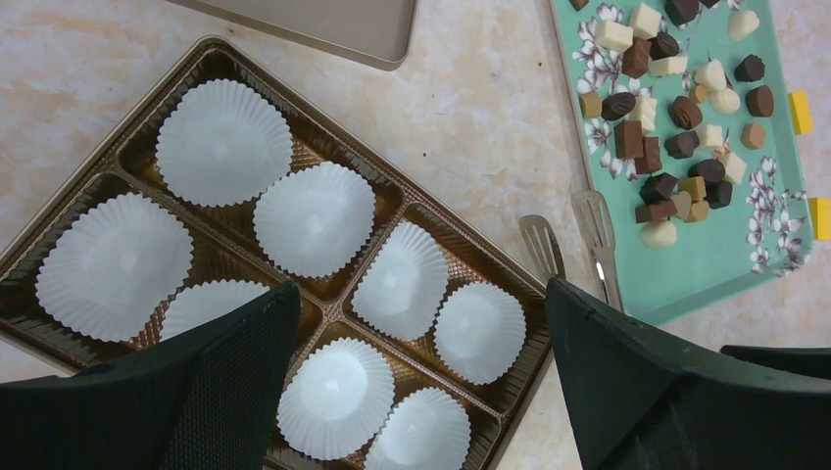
Input: Would a person facing the camera need to reach to their left to get the paper cup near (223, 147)? Format: JSON
Output: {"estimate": "no"}
Input: Is a rightward sweep from the image centre the one that risks meeting the paper cup? Format: JSON
Output: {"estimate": "no"}
